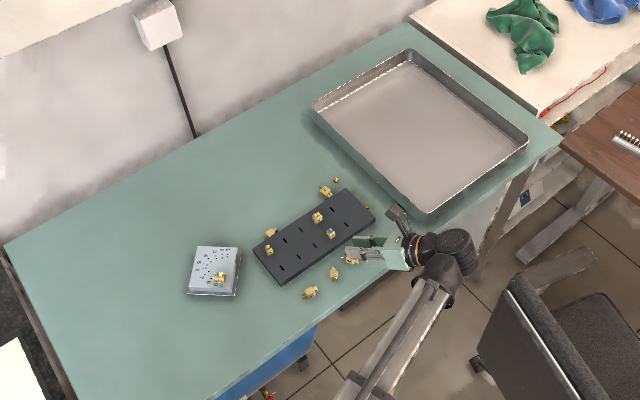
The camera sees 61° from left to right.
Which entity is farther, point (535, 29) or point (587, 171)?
point (587, 171)

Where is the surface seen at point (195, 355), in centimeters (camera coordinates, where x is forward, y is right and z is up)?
(110.3, -25.3, -31.6)

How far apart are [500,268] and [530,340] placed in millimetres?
1165

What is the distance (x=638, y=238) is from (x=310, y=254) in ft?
5.50

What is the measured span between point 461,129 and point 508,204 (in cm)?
39.8

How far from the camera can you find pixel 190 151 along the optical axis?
140.3 cm

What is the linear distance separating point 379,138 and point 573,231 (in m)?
1.27

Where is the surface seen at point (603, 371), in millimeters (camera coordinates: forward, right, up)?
(1478, 773, -468)

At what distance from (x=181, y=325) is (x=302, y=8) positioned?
2.762ft

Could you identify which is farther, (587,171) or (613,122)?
(587,171)

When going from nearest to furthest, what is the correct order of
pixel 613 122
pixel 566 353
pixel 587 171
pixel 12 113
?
1. pixel 566 353
2. pixel 12 113
3. pixel 613 122
4. pixel 587 171

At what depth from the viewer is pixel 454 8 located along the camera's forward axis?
169.2cm

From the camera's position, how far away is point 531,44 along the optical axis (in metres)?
1.53

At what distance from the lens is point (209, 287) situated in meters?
1.15

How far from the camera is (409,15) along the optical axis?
1.68m

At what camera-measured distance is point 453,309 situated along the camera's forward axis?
207.8cm

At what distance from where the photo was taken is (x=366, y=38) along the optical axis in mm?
1657

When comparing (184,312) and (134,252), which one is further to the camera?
(134,252)

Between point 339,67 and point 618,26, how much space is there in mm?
851

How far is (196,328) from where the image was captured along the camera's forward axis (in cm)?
113.5

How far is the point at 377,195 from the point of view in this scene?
51.51 inches

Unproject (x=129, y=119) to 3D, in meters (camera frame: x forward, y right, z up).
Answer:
(1.294, -0.455, 0.192)

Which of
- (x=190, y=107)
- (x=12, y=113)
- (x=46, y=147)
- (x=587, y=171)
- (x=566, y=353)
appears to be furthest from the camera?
(x=587, y=171)
